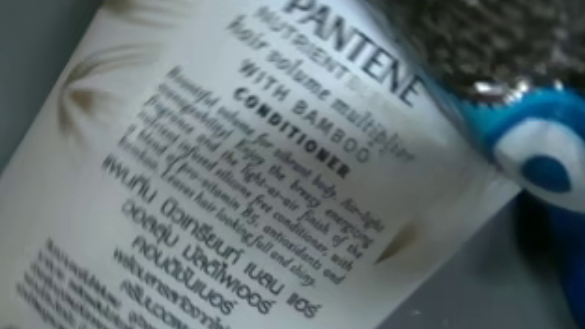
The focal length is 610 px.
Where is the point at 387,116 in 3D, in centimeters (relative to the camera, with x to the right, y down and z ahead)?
(1.2, -0.6, 8.2)

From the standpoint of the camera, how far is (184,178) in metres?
0.081

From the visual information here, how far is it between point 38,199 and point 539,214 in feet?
0.275

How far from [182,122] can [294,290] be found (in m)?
0.028

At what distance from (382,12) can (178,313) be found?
48 mm

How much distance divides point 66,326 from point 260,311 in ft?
0.093

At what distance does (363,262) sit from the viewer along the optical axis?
8.8 centimetres

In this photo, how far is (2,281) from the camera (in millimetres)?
87

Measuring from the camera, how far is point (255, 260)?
3.33 inches

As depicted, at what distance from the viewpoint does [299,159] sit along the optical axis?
8.2 centimetres

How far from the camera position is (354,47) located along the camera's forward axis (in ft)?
0.260

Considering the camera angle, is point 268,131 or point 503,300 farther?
point 503,300

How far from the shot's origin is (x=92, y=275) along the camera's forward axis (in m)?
0.083

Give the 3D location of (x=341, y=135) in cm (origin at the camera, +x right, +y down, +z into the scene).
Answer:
(0.6, -0.4, 8.2)

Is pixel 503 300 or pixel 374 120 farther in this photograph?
pixel 503 300

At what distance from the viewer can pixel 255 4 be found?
7.9cm

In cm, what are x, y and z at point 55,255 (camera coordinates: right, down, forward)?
(-3.4, 1.3, 8.4)

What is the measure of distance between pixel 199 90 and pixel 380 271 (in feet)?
0.118

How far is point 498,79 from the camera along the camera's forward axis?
72 mm

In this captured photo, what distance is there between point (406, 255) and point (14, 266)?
0.057 metres
